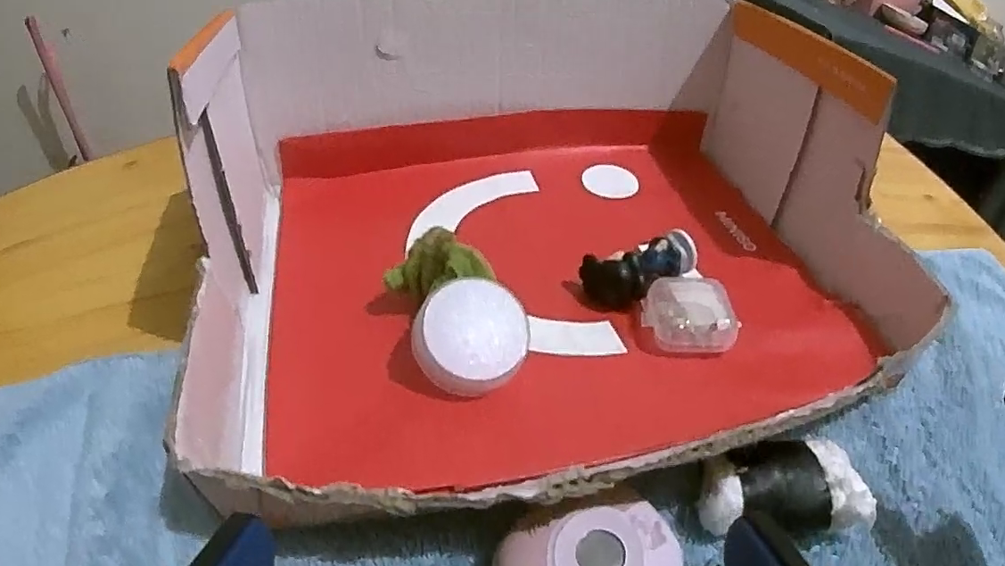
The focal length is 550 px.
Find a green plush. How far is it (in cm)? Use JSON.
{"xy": [440, 269], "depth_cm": 20.2}
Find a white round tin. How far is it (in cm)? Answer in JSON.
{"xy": [471, 337], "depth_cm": 18.1}
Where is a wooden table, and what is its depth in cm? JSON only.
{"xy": [43, 269], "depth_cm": 24.7}
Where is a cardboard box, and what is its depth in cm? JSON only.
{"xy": [399, 501], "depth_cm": 12.4}
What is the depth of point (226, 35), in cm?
18.6
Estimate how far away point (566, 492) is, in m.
0.128
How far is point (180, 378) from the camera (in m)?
0.133
